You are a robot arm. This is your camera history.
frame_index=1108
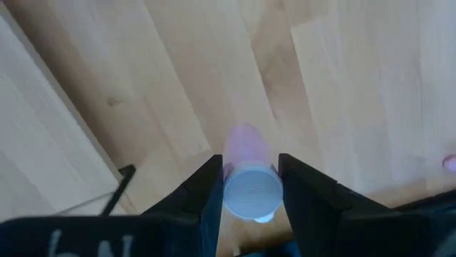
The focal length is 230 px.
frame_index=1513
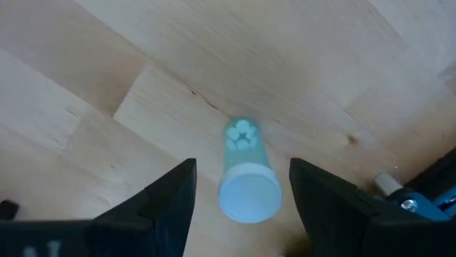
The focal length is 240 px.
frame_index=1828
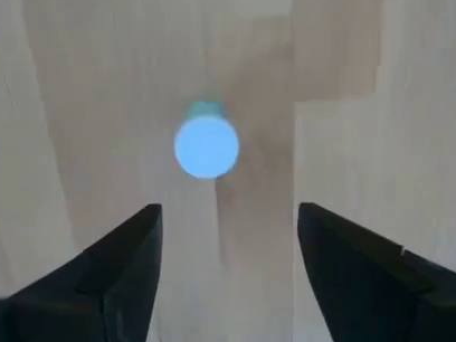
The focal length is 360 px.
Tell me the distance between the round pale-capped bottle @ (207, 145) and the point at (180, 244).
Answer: 108 millimetres
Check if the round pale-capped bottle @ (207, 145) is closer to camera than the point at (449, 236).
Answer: yep
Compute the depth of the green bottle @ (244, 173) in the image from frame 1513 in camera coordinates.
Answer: 96 millimetres
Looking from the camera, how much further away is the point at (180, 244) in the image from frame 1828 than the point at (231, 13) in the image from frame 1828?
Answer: 47 millimetres
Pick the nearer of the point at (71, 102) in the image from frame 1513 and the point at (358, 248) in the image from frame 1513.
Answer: the point at (358, 248) in the image from frame 1513
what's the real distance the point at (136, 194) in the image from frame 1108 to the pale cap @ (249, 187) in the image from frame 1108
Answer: 288 millimetres
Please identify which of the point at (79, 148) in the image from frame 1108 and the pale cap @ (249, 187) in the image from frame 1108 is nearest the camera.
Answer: the pale cap @ (249, 187) in the image from frame 1108
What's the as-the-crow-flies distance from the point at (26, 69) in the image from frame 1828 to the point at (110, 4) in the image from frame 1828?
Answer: 59 millimetres
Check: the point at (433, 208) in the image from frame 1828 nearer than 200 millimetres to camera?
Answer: nope
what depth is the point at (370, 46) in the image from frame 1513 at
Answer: 128 millimetres
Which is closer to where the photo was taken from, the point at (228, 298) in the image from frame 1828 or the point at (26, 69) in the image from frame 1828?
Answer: the point at (26, 69) in the image from frame 1828
